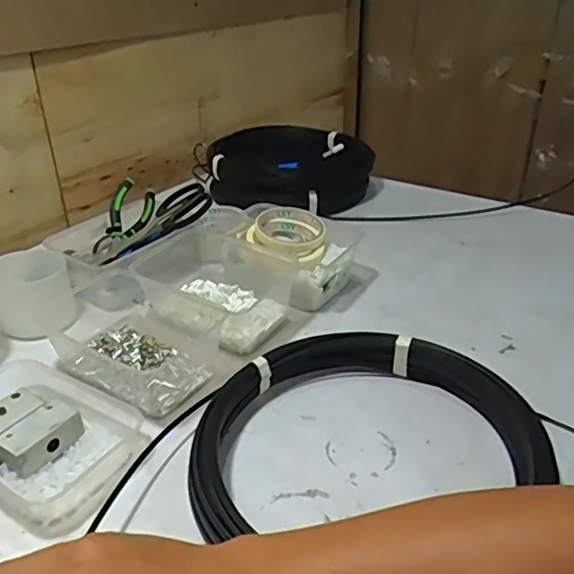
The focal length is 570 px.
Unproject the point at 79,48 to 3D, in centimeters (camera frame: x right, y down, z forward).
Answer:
(-33.9, -39.0, 92.9)

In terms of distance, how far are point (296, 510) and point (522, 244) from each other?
22.04 inches

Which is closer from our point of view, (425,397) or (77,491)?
(77,491)

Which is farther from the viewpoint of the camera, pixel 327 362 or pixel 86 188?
pixel 86 188

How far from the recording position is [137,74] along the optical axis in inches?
40.86

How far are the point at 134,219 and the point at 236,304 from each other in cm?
20.4

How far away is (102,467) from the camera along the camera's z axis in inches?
18.90

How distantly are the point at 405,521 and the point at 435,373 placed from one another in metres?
0.234

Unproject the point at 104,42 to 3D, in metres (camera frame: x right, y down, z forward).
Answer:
(-0.307, -0.412, 0.956)

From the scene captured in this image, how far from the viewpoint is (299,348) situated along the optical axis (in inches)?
22.37

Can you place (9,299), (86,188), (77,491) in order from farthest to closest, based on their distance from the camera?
(86,188), (9,299), (77,491)

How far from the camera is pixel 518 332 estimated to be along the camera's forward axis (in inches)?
24.45

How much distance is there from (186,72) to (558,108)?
92.5 centimetres

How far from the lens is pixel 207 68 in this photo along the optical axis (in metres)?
1.176

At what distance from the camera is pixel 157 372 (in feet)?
1.868

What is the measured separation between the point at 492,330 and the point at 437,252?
18.8cm

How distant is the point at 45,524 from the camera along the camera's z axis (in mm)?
436

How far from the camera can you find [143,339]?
617mm

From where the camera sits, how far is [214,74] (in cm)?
120.4

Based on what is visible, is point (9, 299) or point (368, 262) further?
point (368, 262)

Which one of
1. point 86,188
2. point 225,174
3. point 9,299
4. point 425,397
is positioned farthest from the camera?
point 86,188

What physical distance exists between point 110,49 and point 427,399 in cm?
79.7

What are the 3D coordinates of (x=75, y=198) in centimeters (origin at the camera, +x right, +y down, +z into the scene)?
(-37.7, -15.8, 101.5)
